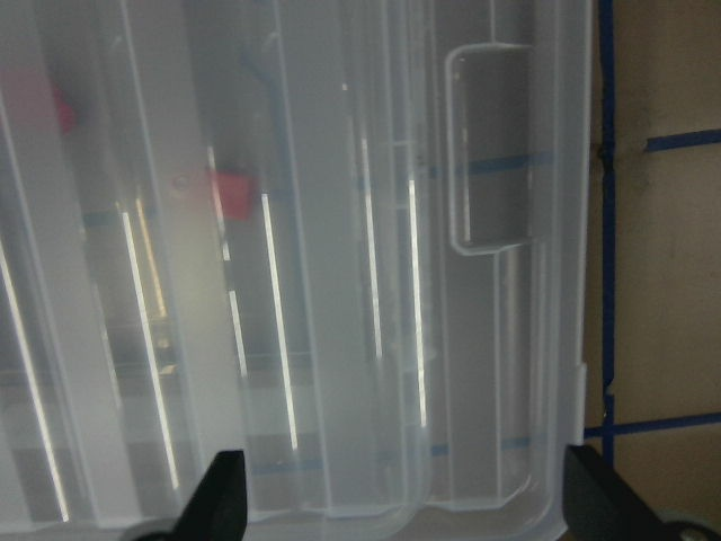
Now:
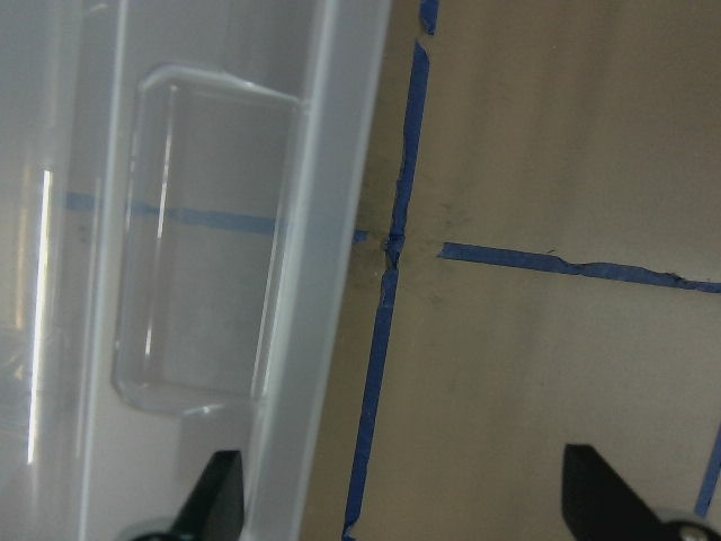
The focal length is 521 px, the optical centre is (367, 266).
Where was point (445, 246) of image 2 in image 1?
[649, 141]
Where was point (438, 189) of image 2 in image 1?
[636, 98]
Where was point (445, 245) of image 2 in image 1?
[649, 140]
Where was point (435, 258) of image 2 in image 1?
[643, 153]
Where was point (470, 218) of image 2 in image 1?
[665, 113]
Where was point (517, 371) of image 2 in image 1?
out of view
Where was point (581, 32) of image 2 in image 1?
out of view
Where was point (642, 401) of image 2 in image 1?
out of view
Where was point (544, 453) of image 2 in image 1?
out of view
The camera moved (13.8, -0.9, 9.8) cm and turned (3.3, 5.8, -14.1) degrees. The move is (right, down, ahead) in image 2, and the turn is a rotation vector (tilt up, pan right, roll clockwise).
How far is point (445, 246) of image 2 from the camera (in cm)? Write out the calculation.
Match in image 1: (649, 141)
Lens distortion: small
Without the rotation = (649, 141) rotated by (-3.3, -5.8, 14.1) degrees = (599, 239)
Parallax in x = 599 - 445 = 154 px
Pixels from centre = 599 - 367 = 232 px
Depth = (focal length * move right - pixels from centre * move ahead) / parallax = (521 * 13.8 - 232 * 9.8) / 154 = (7189.8 - 2273.6) / 154 = 4916.2 / 154 = 31.9 cm
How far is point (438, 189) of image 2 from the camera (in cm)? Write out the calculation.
Match in image 1: (636, 98)
Lens distortion: small
Without the rotation = (636, 98) rotated by (-3.3, -5.8, 14.1) degrees = (597, 197)
Parallax in x = 597 - 438 = 159 px
Pixels from centre = 597 - 367 = 230 px
Depth = (focal length * move right - pixels from centre * move ahead) / parallax = (521 * 13.8 - 230 * 9.8) / 159 = (7189.8 - 2254) / 159 = 4935.8 / 159 = 31.0 cm
